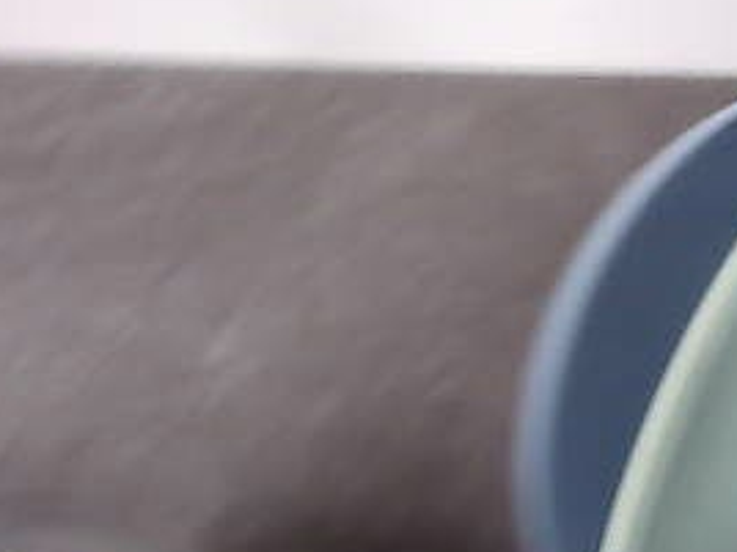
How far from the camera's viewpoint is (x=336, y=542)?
21.02 inches

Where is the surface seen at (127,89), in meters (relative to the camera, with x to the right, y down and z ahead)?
(-0.148, -0.115, 0.842)

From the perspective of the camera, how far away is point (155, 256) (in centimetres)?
71.8

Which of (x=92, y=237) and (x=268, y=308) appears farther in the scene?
(x=92, y=237)

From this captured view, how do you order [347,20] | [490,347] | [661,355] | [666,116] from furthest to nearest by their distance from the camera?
[347,20] > [666,116] > [490,347] > [661,355]

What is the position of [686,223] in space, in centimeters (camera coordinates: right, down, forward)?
(8.4, -1.5, 32.7)

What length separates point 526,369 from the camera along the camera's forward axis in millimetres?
551

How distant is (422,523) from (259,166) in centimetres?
28.1

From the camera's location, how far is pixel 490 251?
609 millimetres

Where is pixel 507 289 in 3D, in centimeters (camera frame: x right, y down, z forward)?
(6.5, 0.6, 58.7)

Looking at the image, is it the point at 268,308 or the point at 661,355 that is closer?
the point at 661,355

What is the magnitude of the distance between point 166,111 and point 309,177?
143 millimetres

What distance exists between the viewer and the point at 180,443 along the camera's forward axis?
2.016 feet

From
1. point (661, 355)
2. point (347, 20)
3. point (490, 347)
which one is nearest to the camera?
point (661, 355)

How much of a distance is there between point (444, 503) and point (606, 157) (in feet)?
0.659

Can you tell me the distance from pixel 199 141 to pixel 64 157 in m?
0.099

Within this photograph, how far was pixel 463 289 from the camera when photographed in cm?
60.0

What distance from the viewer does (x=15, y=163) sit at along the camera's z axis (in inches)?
33.02

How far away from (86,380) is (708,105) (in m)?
0.346

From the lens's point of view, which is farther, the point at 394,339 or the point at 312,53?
the point at 312,53

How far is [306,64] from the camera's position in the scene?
0.779 meters

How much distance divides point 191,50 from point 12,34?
160 mm

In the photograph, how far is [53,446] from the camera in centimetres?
65.1
